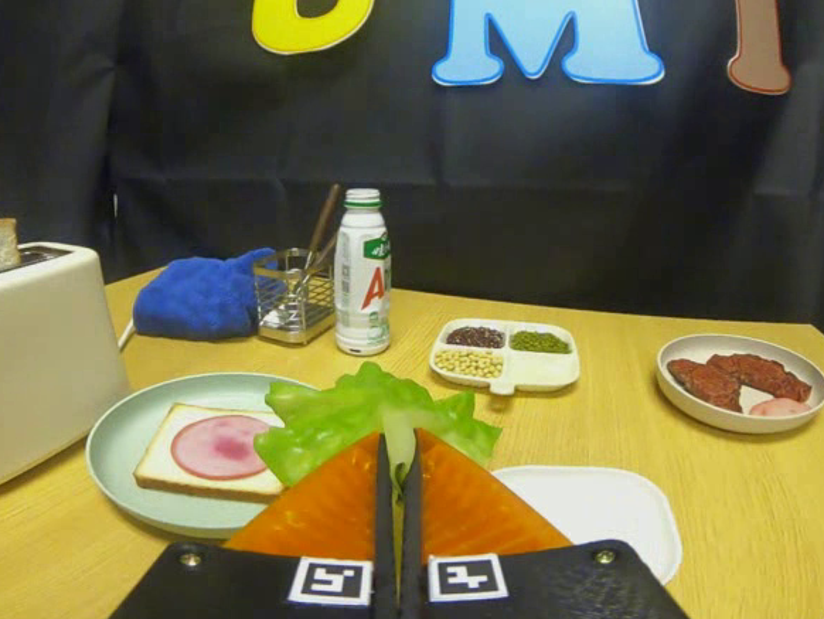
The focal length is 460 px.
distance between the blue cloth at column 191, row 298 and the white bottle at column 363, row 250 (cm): 23.1
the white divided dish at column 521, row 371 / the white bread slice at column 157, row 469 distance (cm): 35.5
